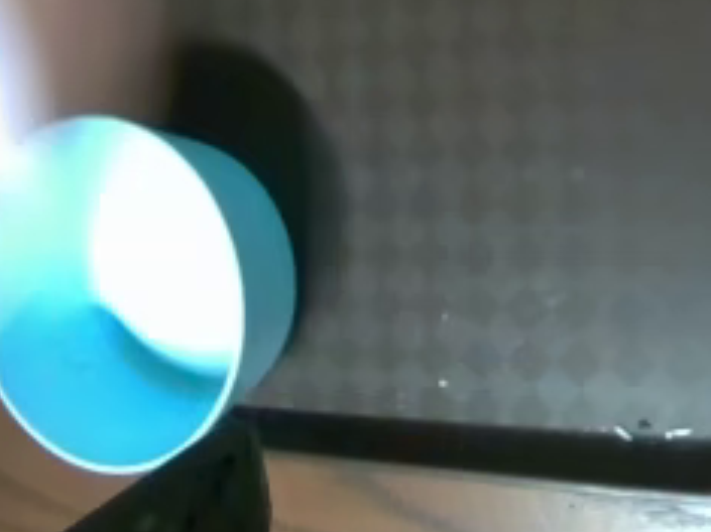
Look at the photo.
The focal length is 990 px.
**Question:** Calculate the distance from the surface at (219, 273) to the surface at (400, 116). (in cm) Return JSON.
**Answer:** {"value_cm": 9.6}

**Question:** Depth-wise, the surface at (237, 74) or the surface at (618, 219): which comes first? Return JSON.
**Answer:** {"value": "surface at (618, 219)"}

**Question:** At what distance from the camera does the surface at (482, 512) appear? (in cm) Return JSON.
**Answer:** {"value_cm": 34.6}

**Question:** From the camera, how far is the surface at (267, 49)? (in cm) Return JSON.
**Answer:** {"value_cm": 36.2}

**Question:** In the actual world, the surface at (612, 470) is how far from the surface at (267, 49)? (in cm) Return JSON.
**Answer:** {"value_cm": 18.9}

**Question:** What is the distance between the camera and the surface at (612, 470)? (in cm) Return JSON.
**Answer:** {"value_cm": 31.4}

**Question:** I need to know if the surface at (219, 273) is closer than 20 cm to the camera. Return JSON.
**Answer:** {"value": false}

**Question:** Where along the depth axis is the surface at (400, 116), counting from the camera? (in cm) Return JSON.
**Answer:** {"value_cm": 33.7}

